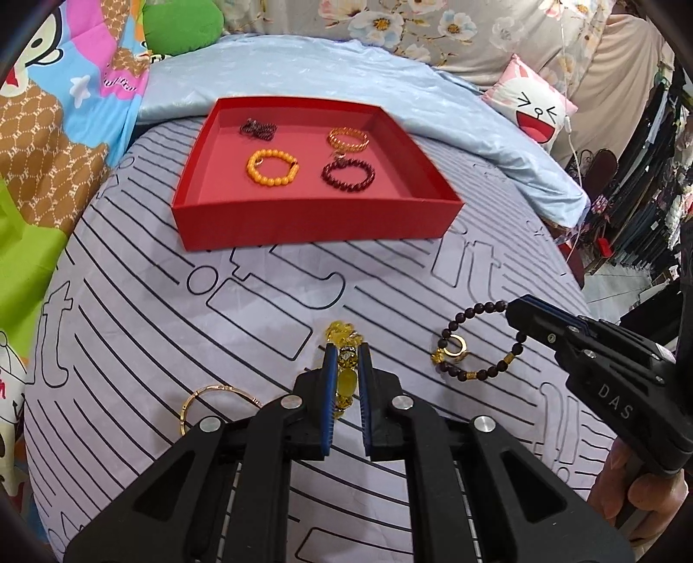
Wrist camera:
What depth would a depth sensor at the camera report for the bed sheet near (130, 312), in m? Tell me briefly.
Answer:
Looks like 0.149 metres.
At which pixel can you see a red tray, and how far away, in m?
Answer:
(312, 221), 0.197 metres
